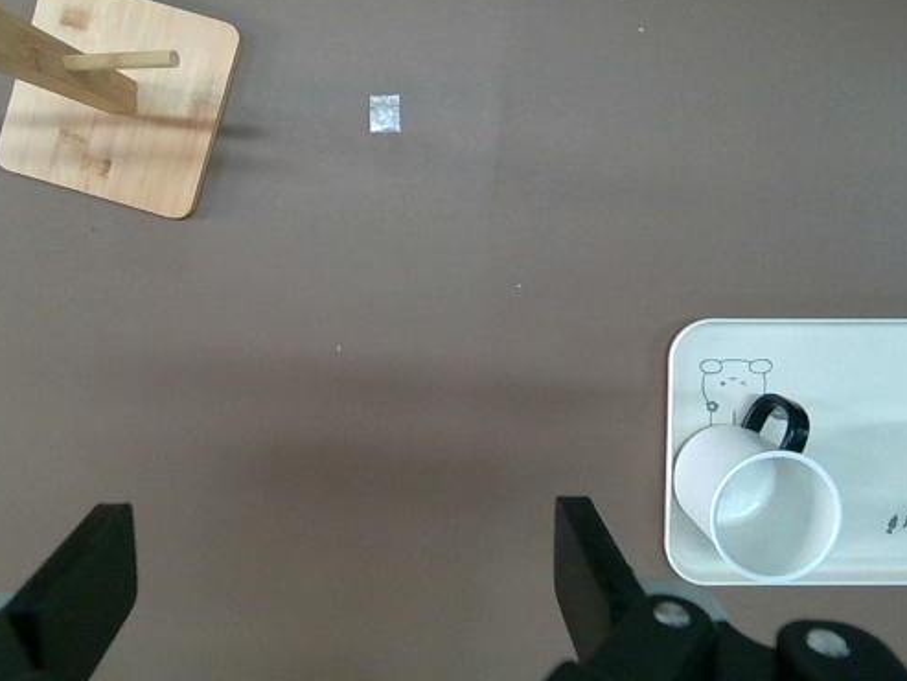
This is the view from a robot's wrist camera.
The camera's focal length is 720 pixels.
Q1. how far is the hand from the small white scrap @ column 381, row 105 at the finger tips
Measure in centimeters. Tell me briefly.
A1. Around 44.2 centimetres to the small white scrap @ column 381, row 105.

